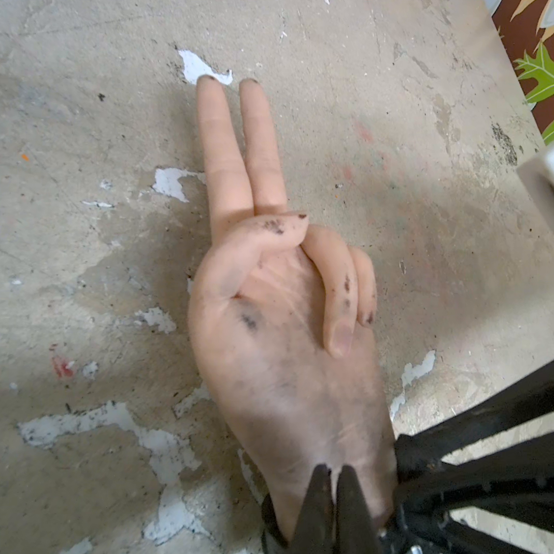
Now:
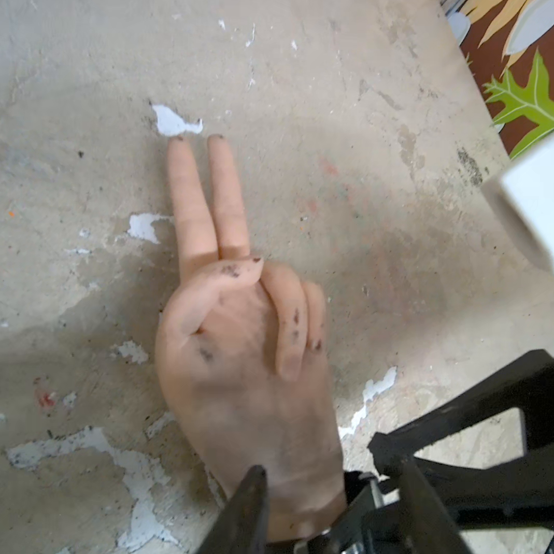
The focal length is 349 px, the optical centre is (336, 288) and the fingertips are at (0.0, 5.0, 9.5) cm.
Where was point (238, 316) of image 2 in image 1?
[279, 283]
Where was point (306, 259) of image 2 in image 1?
[342, 230]
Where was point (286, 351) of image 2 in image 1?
[336, 322]
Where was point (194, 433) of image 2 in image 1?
[235, 412]
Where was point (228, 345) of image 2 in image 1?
[271, 314]
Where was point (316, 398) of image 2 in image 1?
[367, 378]
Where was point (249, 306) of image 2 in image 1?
[289, 272]
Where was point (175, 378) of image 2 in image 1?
[214, 346]
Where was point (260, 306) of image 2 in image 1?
[302, 272]
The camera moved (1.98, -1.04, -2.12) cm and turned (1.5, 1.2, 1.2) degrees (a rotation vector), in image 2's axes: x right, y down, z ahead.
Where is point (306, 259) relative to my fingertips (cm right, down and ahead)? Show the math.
Match in image 1: (342, 230)
Lens distortion: small
Corrected for the turn = (342, 230) rotated by (-1.5, -1.2, -1.2) degrees = (334, 239)
Parallax in x = 334 - 306 = 28 px
Pixels from centre = 334 - 336 = -2 px
Depth = (focal length * move right - pixels from centre * move ahead) / parallax = (349 * 1.98 - (-2) * (-2.12)) / 28 = (691.02 - 4.24) / 28 = 686.78 / 28 = 24.5 cm
Right of the camera = (x - centre x) * depth / focal length = (306 - 336) * 24.5 / 349 = -2.1 cm
Down from the camera = (y - centre y) * depth / focal length = (259 - 288) * 24.5 / 349 = -2.0 cm
Offset = (right, down, depth) - fingertips = (-2.1, -2.0, 24.5) - (0.0, 5.0, 9.5) = (-2.1, -7.0, 15.0) cm
Is that point where the fingertips would close? no
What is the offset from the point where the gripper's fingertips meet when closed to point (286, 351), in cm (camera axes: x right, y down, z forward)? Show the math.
Match in image 1: (336, 322)
Lens distortion: small
Corrected for the turn = (336, 322) rotated by (-1.5, -1.2, -1.2) degrees = (329, 331)
Parallax in x = 329 - 286 = 43 px
Pixels from centre = 329 - 336 = -7 px
Depth = (focal length * move right - pixels from centre * move ahead) / parallax = (349 * 1.98 - (-7) * (-2.12)) / 43 = (691.02 - 14.84) / 43 = 676.18 / 43 = 15.7 cm
Right of the camera ~ -2.3 cm
Down from the camera ~ 2.6 cm
Offset = (right, down, depth) - fingertips = (-2.3, 2.6, 15.7) - (0.0, 5.0, 9.5) = (-2.3, -2.4, 6.2) cm
Is that point where the fingertips would close? no
